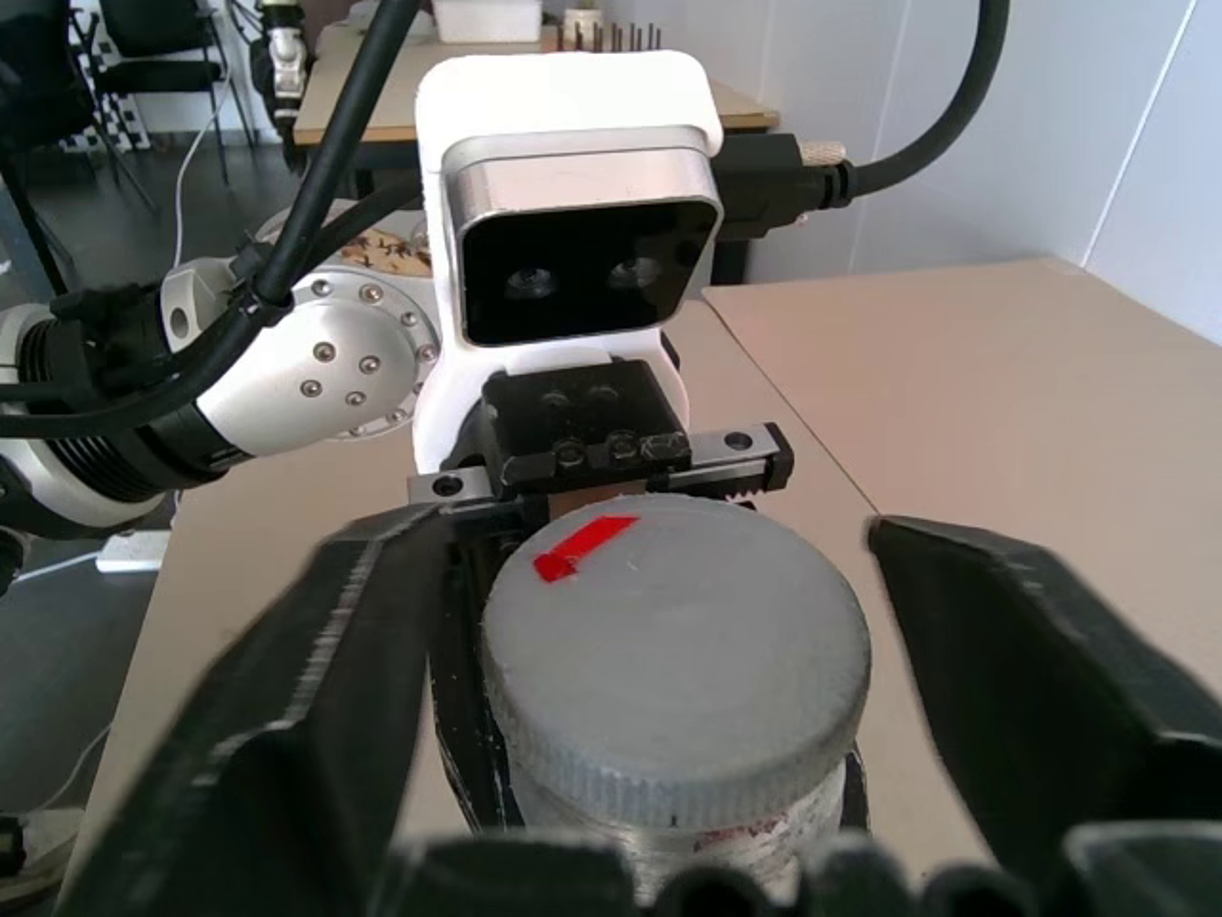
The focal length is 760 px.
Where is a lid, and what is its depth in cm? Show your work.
Location: (673, 654)
Edge pixels: (487, 661), (869, 661)
Apparent span = 869 - 487 = 382 px
Real span ≈ 4.4 cm
Depth = focal length × real span / apparent span = 760 × 4.4 / 382 = 8.8 cm
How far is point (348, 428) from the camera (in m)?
0.222
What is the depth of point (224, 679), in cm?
6.1
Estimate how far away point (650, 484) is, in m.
0.136
